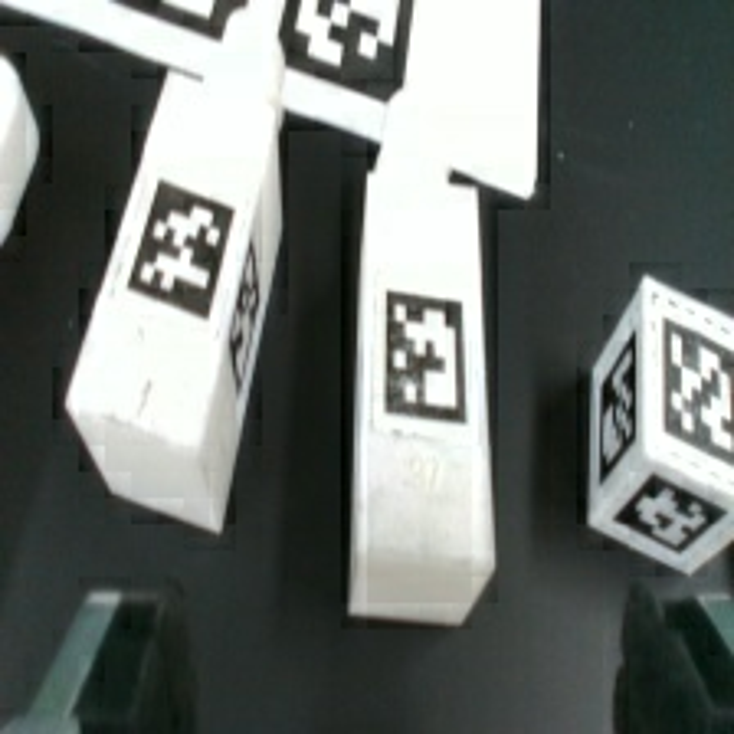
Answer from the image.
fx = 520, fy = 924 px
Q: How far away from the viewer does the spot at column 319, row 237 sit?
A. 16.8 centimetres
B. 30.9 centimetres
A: A
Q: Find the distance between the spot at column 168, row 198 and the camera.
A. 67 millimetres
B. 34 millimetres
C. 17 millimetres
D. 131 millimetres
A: D
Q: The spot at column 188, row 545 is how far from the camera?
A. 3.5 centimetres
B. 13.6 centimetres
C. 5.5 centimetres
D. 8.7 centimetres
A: B
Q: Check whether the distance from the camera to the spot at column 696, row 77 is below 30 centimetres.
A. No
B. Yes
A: B
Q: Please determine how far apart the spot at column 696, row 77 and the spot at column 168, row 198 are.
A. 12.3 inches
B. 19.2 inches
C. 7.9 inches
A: C
